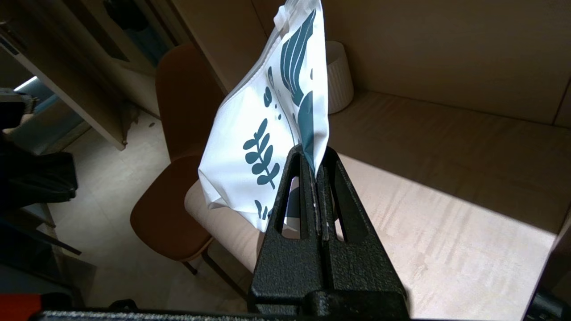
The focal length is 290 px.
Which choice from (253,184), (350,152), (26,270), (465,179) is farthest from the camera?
(26,270)

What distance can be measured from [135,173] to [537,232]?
2.31 m

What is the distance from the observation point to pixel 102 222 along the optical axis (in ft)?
6.31

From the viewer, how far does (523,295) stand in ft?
0.84

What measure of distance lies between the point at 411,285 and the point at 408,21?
1.084 feet

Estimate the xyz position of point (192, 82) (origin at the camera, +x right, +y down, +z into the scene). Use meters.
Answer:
(-0.331, -0.270, 1.023)

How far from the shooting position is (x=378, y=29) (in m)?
0.43

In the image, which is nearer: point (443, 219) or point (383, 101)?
point (443, 219)

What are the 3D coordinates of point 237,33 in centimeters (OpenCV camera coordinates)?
(-8.6, -22.0, 50.5)

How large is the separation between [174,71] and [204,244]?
0.60 m

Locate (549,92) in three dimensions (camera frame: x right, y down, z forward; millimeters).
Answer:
(304, -77, 331)

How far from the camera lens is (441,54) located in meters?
0.39

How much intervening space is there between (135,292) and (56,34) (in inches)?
86.55

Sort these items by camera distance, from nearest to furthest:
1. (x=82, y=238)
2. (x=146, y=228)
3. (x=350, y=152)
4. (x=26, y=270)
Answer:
(x=350, y=152), (x=146, y=228), (x=26, y=270), (x=82, y=238)

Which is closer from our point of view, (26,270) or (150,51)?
(150,51)

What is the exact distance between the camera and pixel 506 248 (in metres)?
0.28

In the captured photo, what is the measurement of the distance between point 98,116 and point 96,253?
121.1 centimetres

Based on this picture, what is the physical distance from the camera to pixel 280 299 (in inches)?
2.74

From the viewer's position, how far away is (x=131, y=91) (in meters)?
2.46

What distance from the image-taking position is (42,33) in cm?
220.1

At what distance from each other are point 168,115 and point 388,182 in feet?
3.05

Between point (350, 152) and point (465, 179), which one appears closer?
point (465, 179)

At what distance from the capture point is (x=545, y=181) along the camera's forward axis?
311 millimetres
